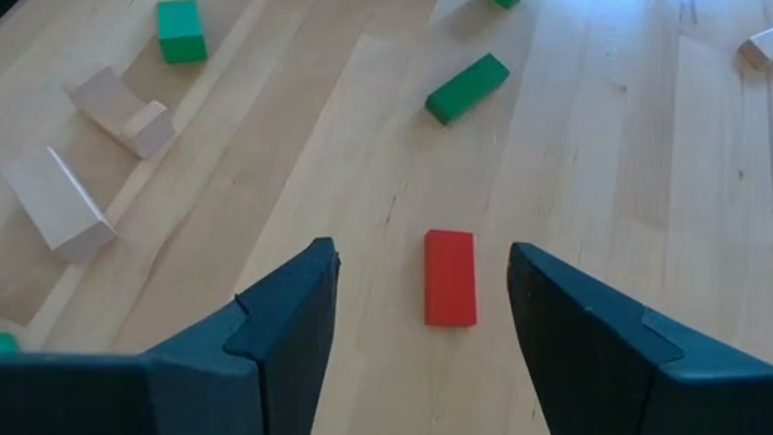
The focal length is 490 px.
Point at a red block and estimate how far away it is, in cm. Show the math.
Location: (451, 280)
Opposite edges: (450, 231), (450, 325)
Size in the image = 325 - 231 = 94 px
Actual size: about 6.3 cm
Depth = focal length * actual size / size in the image = 490 * 6.3 / 94 = 32.8 cm
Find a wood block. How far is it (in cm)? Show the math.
Location: (63, 211)
Opposite edges: (26, 155), (93, 256)
Size in the image = sqrt((93 - 26)^2 + (256 - 155)^2) = 121 px
Actual size: about 7.1 cm
Depth = focal length * actual size / size in the image = 490 * 7.1 / 121 = 28.8 cm
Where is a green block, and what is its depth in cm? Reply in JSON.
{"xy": [485, 76], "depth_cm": 40.0}
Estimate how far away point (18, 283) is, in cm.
28.0
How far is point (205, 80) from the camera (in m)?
0.364
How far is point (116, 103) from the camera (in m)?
0.326
